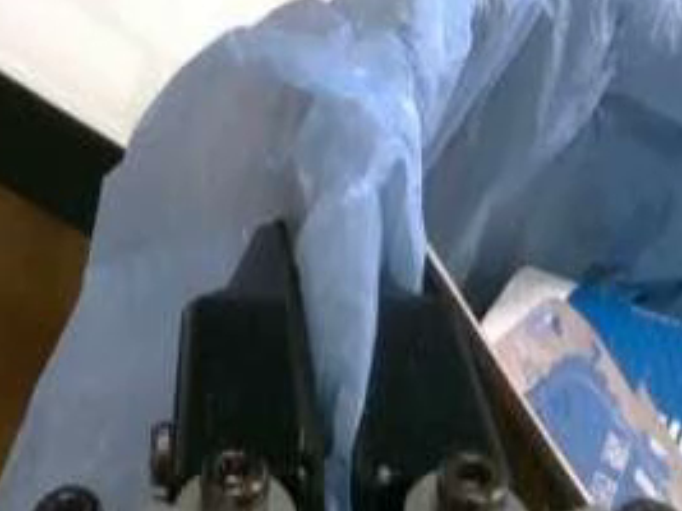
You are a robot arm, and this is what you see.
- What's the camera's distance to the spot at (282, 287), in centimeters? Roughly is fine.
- 11 cm.
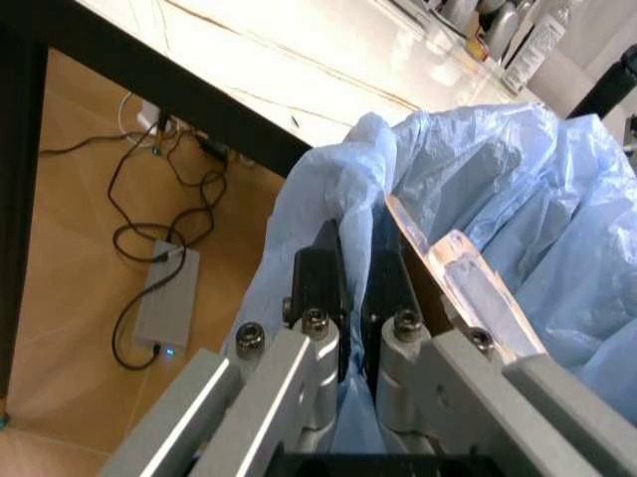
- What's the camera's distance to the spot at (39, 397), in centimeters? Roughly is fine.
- 72 cm.
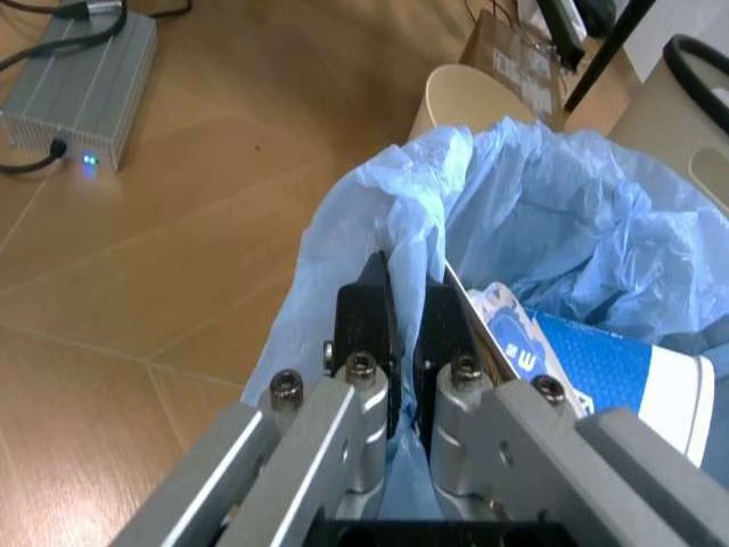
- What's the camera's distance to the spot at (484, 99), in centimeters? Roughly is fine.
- 60 cm.
